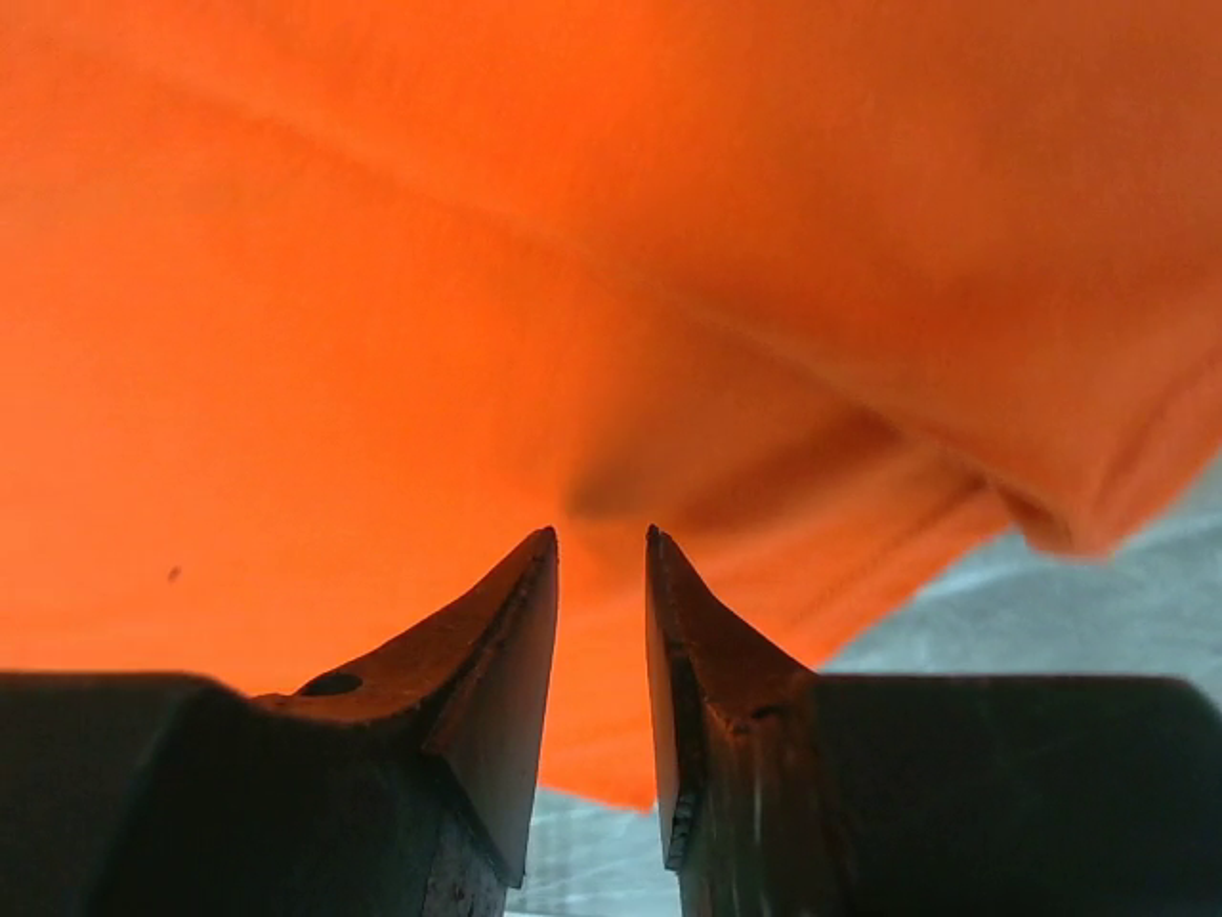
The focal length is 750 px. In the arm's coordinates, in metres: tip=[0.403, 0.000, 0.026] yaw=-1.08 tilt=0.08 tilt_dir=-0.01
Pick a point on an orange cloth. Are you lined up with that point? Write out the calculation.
Orange cloth: at (384, 287)
Spot straight below the gripper: (598, 504)
Offset right in the image ≈ -0.032 m
Offset up in the image ≈ 0.053 m
Image right, in the arm's axes = (cos(yaw), sin(yaw)) = (cos(-1.08), sin(-1.08)) = (0.471, -0.882)
Image up, in the arm's axes = (-sin(yaw), cos(yaw)) = (0.882, 0.471)
Move = offset right × image right + offset up × image up = -0.032 × (0.471, -0.882) + 0.053 × (0.882, 0.471) = (0.032, 0.053) m
New position = tip + move = (0.403, 0.000) + (0.032, 0.053) = (0.435, 0.053) m
Length of the move = √(0.032² + 0.053²) = 0.062 m
Lined up (within 0.02 m)? 0.062 ≥ 0.02, so no
